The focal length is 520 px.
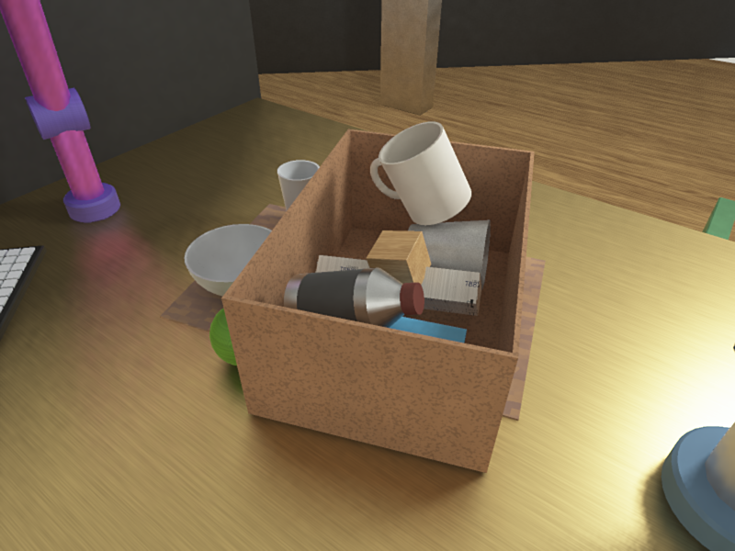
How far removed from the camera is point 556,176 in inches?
100.71

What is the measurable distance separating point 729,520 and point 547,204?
578 mm

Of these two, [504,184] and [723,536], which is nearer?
[723,536]

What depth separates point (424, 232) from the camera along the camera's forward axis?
2.194 feet

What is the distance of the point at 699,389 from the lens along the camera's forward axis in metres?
0.607

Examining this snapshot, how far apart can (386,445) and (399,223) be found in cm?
38.3

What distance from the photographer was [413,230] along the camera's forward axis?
677 mm

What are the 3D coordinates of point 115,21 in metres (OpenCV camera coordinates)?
(-0.463, -0.466, 0.960)

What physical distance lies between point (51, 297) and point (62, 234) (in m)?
0.161

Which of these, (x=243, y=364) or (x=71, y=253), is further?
(x=71, y=253)

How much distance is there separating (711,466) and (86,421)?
2.061 feet

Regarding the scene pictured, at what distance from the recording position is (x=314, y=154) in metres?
1.069

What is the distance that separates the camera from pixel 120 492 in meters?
0.508

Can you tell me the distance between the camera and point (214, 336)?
1.948ft

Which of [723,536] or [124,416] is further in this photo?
[124,416]

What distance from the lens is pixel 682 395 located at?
0.600m

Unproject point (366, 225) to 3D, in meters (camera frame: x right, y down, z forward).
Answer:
(-0.002, -0.081, 0.843)
